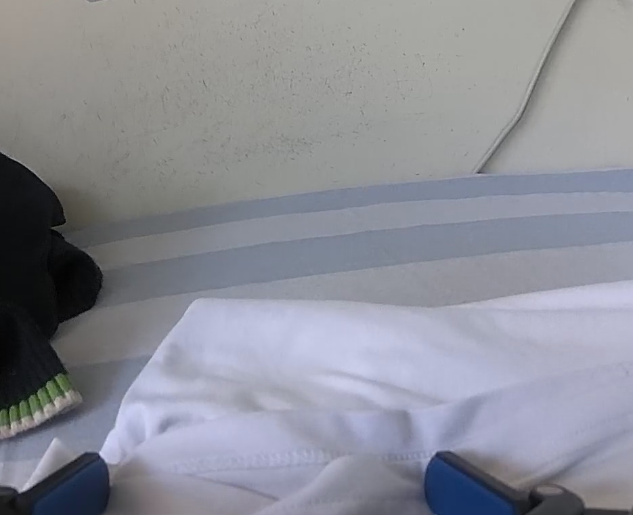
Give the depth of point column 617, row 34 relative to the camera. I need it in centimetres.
47.6 cm

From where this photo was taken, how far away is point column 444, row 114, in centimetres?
48.1 cm

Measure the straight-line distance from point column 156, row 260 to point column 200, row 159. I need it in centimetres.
14.4 cm

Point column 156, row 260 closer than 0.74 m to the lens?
yep

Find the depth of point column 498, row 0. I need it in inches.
17.4 in

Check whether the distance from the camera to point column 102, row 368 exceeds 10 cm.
yep

